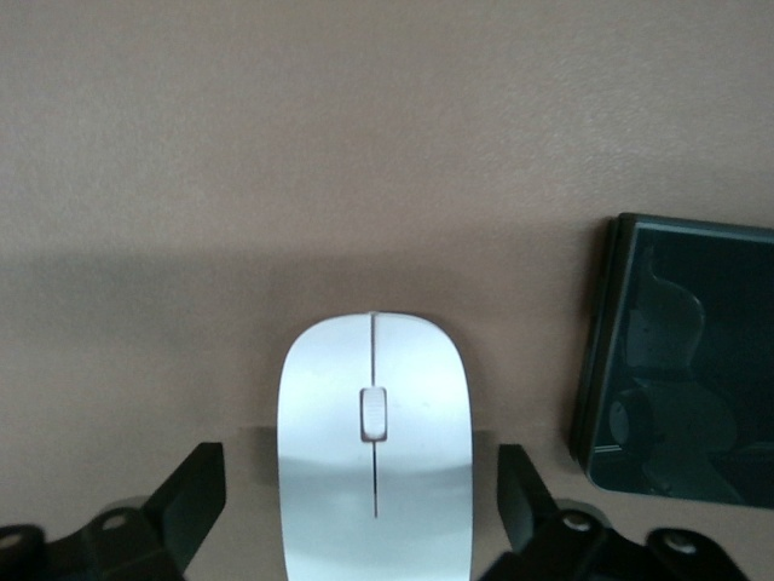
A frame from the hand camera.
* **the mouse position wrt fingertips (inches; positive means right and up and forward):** [+0.2, +1.1, -1.3]
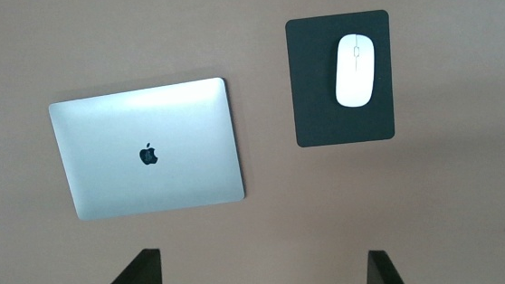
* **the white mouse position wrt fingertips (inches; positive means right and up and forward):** [+4.5, +5.0, +15.5]
